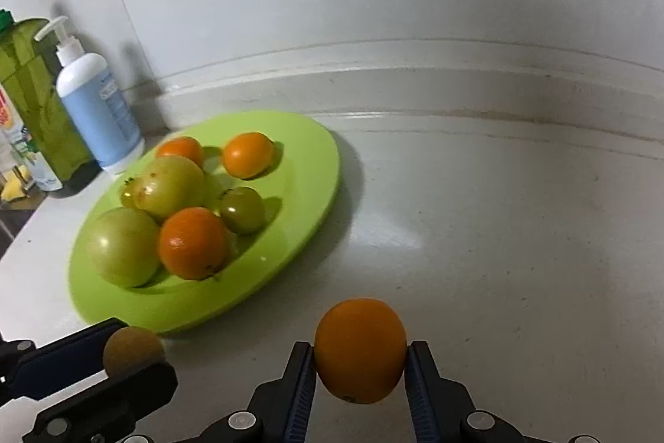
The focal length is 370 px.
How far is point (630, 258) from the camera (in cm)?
16.7
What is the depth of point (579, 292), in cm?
16.1
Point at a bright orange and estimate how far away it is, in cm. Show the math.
Pixel: (359, 336)
Edge pixels: (356, 402), (363, 298)
Apparent span = √((363 - 356)² + (402 - 298)²) = 104 px
True span ≈ 3.3 cm
Depth = focal length · true span / apparent span = 370 · 3.3 / 104 = 11.7 cm
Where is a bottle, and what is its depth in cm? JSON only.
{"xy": [90, 93], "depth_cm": 25.0}
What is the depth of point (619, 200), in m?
0.20
